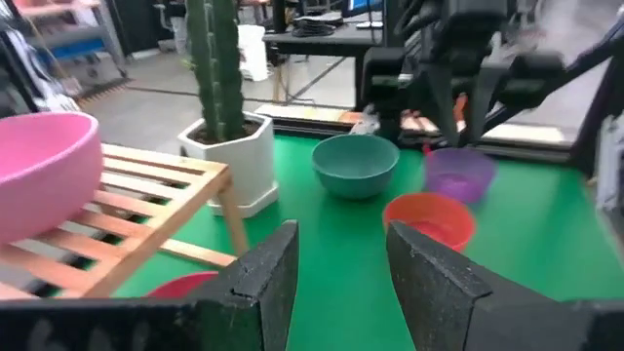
A string stretched from the red-orange bowl at (428,219) to the teal bowl at (355,165) would measure 17.9 centimetres.
The distance from the camera to the purple bowl at (459,175) is 59.3 centimetres.
The distance of the purple bowl at (459,175) from pixel (452,112) is about 31.7 centimetres.
Between pixel (563,165) and pixel (117,19), the nearer to the camera turns out to be pixel (563,165).
With the teal bowl at (355,165) set to zero depth, pixel (185,98) sits at 317.9 centimetres.
